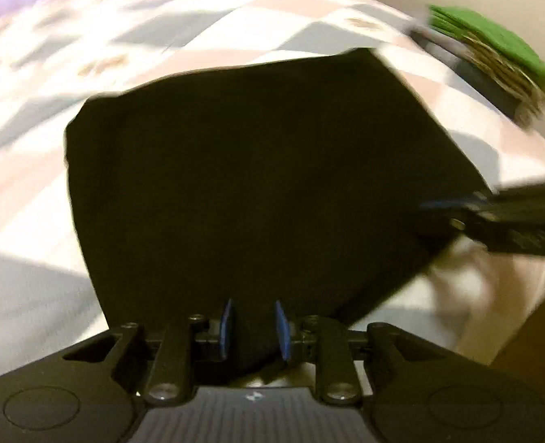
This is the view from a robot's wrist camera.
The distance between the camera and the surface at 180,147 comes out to 20 cm.
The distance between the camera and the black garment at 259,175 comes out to 20 cm.
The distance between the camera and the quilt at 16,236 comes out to 20 cm.
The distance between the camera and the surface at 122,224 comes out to 17 cm.
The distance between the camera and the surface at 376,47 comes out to 47 cm.
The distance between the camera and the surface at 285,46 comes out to 43 cm.
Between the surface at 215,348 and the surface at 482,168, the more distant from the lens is the surface at 482,168.
